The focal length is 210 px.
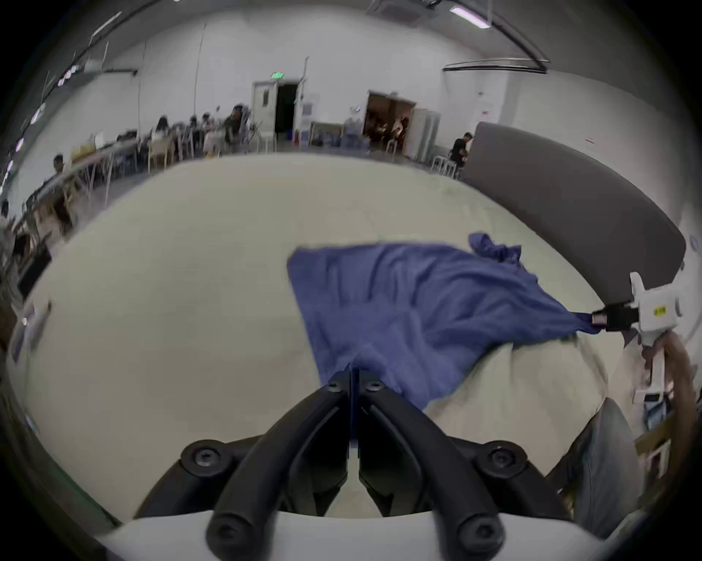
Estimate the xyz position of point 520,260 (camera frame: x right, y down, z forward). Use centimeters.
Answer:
(47.2, -5.7, 45.6)

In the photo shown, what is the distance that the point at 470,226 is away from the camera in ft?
1.777

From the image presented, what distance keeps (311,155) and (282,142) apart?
595.5 cm

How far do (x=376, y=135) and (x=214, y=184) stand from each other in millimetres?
7743

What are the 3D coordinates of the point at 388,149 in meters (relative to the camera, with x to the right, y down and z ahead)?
(1.357, -4.758, 6.510)

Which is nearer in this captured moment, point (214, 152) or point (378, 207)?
point (378, 207)

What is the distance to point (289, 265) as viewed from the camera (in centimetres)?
28.6

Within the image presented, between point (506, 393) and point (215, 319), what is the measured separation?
0.345 metres

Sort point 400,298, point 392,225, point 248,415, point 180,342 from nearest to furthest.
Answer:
point 248,415 < point 180,342 < point 400,298 < point 392,225

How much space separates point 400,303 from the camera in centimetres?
25.4

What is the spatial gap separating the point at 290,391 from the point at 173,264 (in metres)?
0.274

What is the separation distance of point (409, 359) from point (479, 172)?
1456 millimetres

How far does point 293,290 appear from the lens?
25.3cm

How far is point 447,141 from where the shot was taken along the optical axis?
6.054 metres

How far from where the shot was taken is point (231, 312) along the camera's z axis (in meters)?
0.211

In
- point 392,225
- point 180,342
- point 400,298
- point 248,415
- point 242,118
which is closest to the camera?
point 248,415

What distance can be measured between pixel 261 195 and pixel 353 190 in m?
0.268

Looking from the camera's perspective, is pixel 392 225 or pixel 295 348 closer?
pixel 295 348

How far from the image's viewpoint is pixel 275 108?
4600 millimetres

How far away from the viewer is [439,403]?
0.575 ft

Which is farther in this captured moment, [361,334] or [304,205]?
[304,205]

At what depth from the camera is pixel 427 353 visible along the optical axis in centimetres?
20.5

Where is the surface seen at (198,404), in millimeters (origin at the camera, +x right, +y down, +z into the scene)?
(-133, 108, 129)
